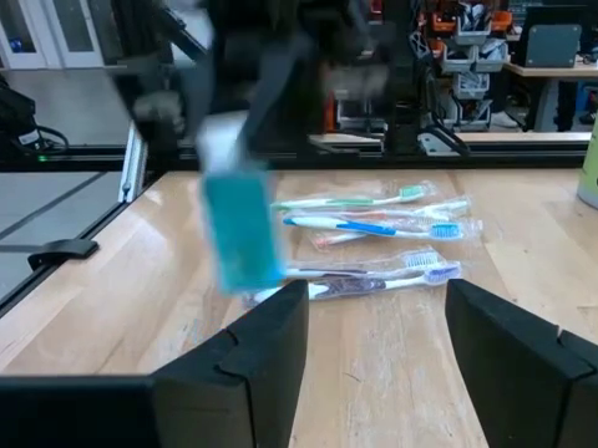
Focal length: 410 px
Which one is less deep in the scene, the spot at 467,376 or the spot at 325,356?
the spot at 467,376
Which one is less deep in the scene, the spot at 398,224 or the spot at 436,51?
the spot at 398,224
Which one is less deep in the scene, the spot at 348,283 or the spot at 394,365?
the spot at 394,365
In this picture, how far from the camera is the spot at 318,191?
approximately 533 mm
